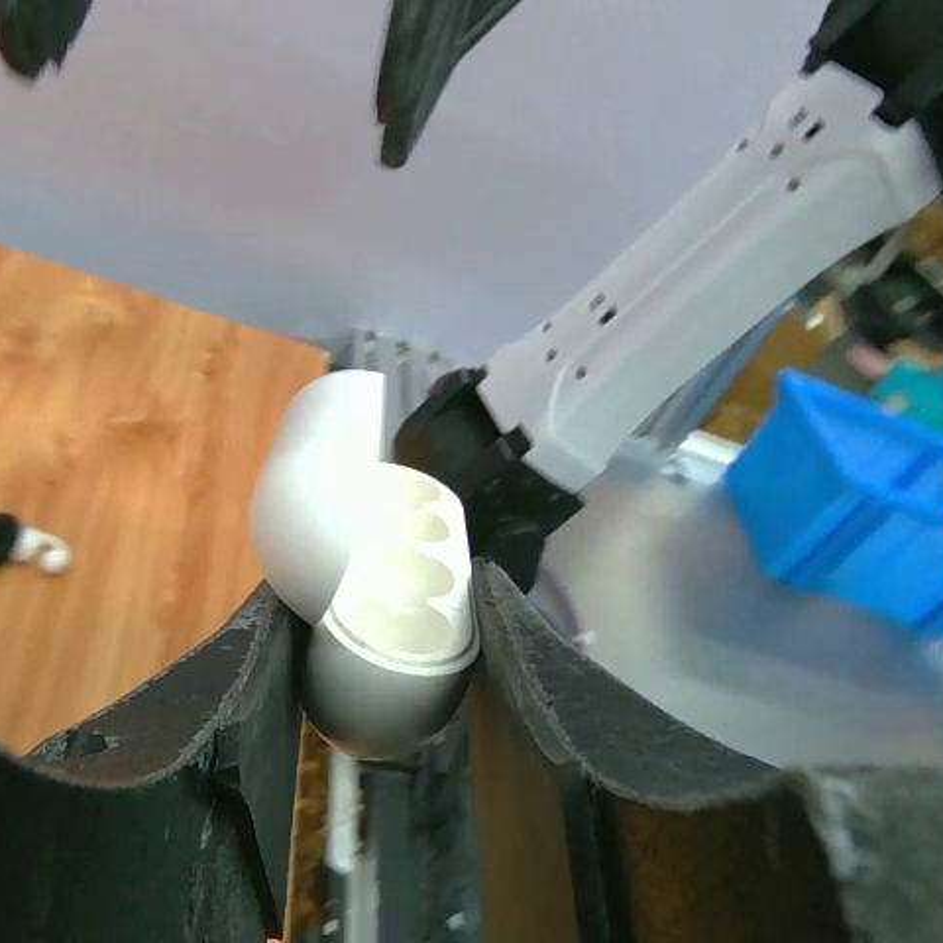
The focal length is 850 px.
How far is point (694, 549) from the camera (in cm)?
67.1
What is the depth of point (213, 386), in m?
0.583
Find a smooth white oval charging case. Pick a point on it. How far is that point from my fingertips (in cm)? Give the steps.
Where the fingertips would meet: pixel (390, 579), depth ≈ 14.9 cm
Smooth white oval charging case: pixel (356, 521), depth ≈ 11.6 cm
Ahead = object depth - fingertip depth = 11.6 - 14.9 = -3.3 cm
Right of the fingertips ≈ -0.4 cm
Down from the fingertips ≈ -1.2 cm
Straight-line distance = √(ahead² + right² + down²) = √((-3.3)² + (-0.4)² + (-1.2)²) = 3.5 cm
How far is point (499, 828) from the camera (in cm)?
9.7
